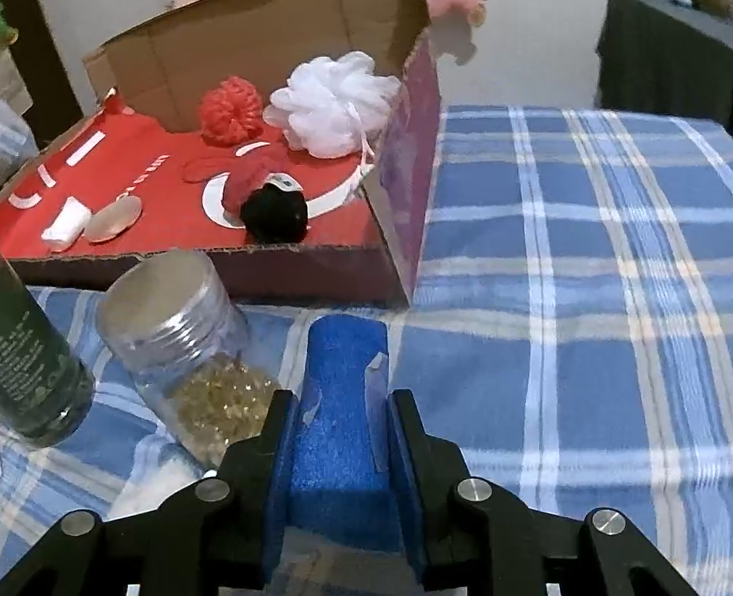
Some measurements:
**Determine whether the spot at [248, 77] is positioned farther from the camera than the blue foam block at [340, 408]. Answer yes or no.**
yes

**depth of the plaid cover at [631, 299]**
~18.1 centimetres

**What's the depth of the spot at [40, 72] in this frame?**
~117.7 centimetres

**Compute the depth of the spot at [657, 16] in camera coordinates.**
~59.4 centimetres

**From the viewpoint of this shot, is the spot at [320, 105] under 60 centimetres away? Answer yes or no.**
yes

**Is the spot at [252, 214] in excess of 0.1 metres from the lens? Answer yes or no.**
yes

